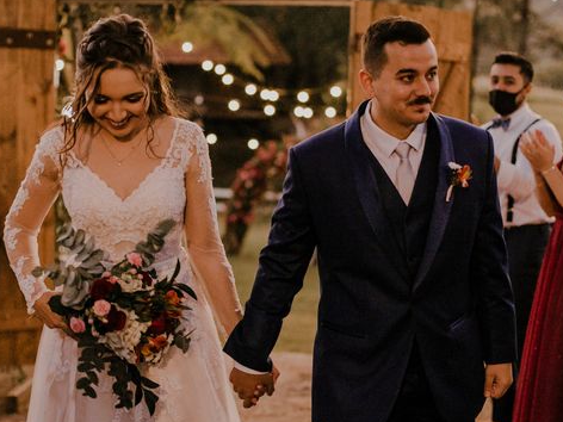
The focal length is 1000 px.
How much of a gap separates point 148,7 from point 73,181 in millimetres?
7194

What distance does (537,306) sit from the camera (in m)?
5.23

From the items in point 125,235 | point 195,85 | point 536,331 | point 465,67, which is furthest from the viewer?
point 195,85

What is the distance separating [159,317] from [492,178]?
120 centimetres

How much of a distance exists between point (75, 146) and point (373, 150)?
3.88 feet

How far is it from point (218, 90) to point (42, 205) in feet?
80.5

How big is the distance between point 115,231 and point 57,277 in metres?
0.32

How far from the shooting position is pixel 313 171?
3168mm

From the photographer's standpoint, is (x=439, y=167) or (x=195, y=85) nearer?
(x=439, y=167)

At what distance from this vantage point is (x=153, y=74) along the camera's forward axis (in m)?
3.61

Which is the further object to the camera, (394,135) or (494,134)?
(494,134)

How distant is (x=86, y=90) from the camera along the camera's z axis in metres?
3.53

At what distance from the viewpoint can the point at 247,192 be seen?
16.4 m

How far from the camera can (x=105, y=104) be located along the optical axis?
11.6 ft

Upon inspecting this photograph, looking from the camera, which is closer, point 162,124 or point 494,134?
point 162,124

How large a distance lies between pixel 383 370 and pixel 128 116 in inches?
50.4

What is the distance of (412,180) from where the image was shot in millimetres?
3125

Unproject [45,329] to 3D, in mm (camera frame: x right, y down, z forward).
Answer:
(-867, 437, 3649)

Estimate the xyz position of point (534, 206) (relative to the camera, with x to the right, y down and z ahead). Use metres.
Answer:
(1.47, -0.02, 5.85)

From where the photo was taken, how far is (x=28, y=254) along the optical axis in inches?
149

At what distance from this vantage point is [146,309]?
11.0 ft

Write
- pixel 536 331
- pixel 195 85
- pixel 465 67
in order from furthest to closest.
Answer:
pixel 195 85 > pixel 465 67 > pixel 536 331

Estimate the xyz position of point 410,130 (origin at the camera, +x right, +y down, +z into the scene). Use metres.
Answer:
(0.41, -0.26, 3.21)
